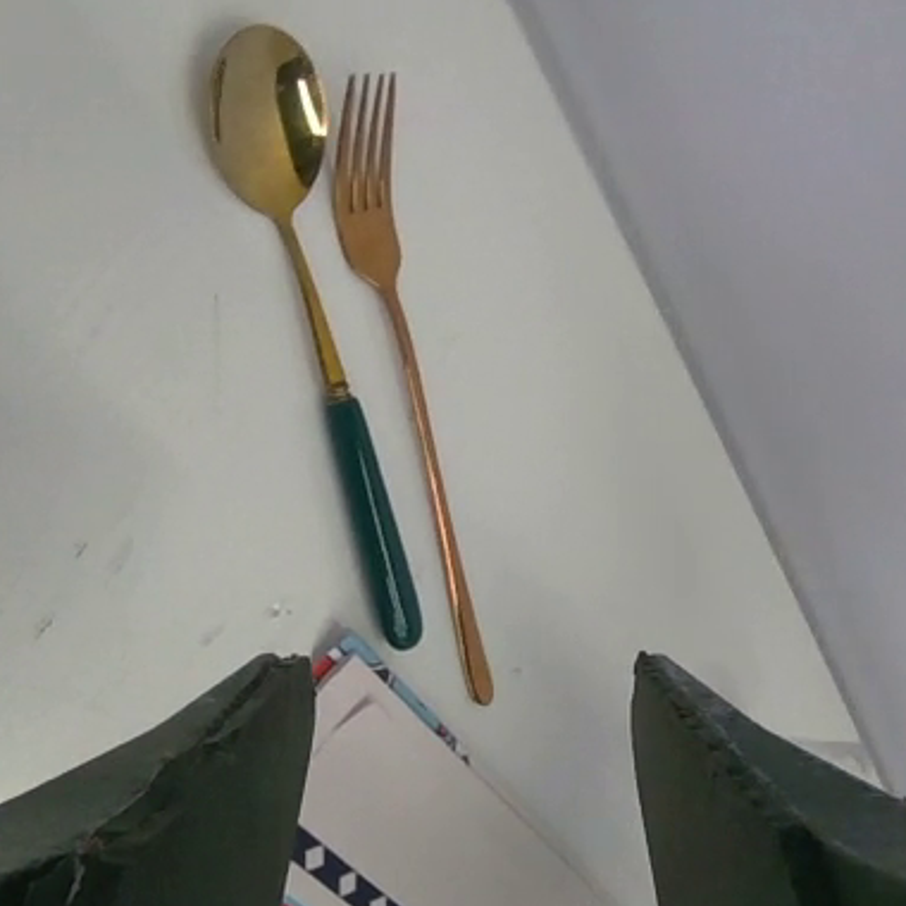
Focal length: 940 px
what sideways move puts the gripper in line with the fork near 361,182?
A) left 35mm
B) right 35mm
A
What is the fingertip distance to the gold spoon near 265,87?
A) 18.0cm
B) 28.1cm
A
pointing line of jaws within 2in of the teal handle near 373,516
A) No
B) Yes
A
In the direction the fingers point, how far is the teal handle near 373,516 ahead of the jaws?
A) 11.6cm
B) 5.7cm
A
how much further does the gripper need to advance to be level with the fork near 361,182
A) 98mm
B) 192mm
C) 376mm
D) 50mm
B
